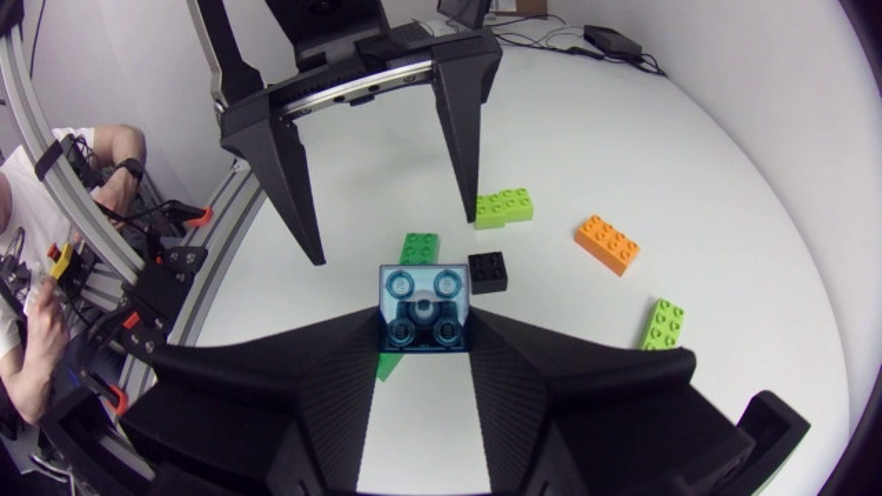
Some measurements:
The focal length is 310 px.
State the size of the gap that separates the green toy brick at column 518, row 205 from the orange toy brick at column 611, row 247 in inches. 2.0
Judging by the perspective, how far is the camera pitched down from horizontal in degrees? 51
